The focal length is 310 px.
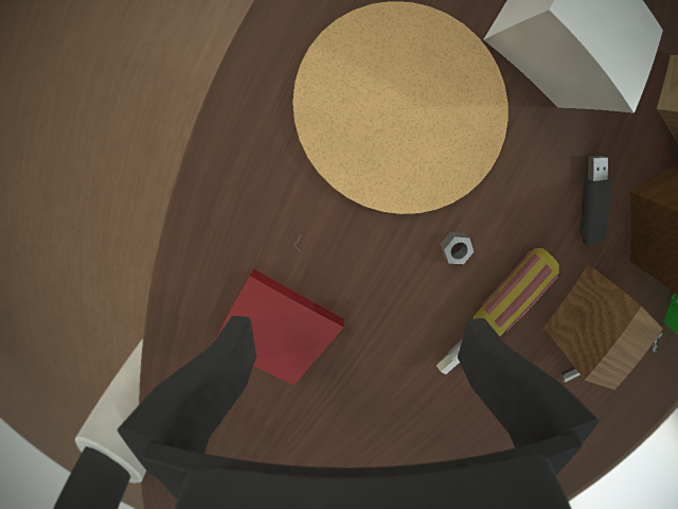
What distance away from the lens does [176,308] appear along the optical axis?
5.97 inches

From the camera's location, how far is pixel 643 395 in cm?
21.5

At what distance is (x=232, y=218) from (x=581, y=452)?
463 mm

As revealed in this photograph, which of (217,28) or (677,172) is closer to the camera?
(677,172)

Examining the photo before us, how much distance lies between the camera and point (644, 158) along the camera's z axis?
0.11 metres

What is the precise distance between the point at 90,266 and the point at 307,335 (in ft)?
3.95

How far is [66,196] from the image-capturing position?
0.80 m

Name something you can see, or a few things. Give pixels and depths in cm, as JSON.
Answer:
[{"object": "coaster", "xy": [400, 107], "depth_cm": 10.9}, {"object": "tile", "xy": [284, 327], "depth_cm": 14.7}, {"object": "screwdriver", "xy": [512, 298], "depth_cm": 13.1}, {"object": "block", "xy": [602, 330], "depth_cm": 11.7}, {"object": "cube", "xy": [581, 49], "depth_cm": 6.0}, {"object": "nut", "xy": [463, 250], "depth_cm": 13.5}]

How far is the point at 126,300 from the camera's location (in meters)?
0.97

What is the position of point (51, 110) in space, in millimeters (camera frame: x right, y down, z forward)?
(-1013, -506, 667)

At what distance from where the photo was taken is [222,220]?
13.2 cm

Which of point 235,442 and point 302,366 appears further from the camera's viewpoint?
point 235,442

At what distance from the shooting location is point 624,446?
281 mm

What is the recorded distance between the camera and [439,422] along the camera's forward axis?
7.59 inches

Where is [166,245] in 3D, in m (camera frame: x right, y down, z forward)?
(-0.085, -0.004, 0.137)

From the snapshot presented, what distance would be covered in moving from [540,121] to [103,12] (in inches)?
46.35

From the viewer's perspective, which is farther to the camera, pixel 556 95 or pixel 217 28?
pixel 217 28

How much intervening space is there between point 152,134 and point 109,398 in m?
0.75
